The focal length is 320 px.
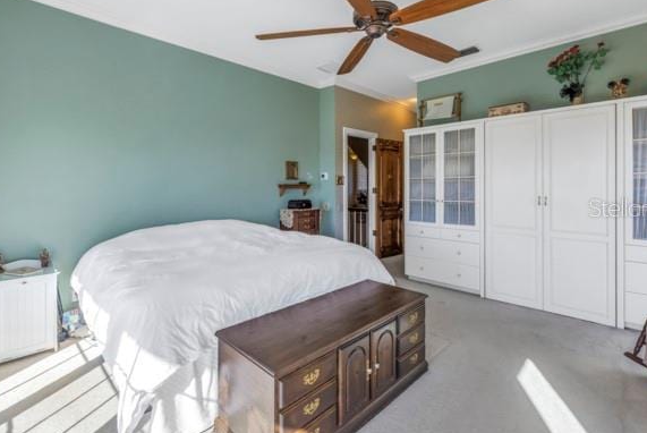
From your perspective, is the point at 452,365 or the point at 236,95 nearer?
the point at 452,365

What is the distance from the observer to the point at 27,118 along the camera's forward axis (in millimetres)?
2695

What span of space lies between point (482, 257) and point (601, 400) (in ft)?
6.24

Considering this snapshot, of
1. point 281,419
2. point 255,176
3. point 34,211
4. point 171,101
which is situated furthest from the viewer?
point 255,176

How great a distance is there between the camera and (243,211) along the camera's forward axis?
411 cm

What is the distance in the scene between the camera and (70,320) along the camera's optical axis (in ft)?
9.41

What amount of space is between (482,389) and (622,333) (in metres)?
1.75

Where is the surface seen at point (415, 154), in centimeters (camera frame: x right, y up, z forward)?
(126, 85, 432)

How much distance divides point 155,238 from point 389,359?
7.09 ft

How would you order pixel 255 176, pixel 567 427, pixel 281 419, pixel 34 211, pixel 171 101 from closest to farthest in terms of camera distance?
pixel 281 419, pixel 567 427, pixel 34 211, pixel 171 101, pixel 255 176

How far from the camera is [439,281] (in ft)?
13.5

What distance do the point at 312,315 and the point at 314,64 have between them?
3372 mm

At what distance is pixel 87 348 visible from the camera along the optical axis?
267cm

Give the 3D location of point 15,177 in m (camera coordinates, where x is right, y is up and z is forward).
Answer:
(-2.49, 0.32, 2.67)

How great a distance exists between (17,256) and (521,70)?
5317 mm

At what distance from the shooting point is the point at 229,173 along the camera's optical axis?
396cm

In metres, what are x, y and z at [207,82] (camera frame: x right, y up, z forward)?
(-1.33, 1.55, 3.70)

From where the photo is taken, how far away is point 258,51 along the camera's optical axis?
12.2ft

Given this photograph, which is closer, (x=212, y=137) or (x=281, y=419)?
(x=281, y=419)

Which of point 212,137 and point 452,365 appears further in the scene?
point 212,137

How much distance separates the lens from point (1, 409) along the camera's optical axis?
6.41ft

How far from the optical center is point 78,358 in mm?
2515

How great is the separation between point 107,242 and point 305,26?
8.87 feet
